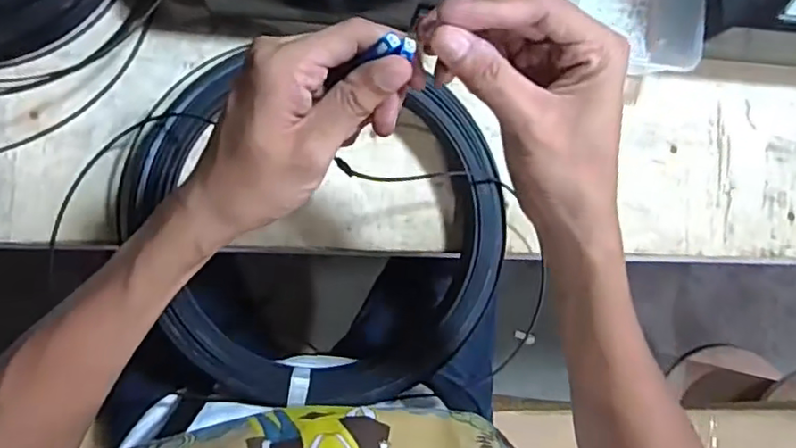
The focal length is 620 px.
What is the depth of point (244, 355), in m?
0.495
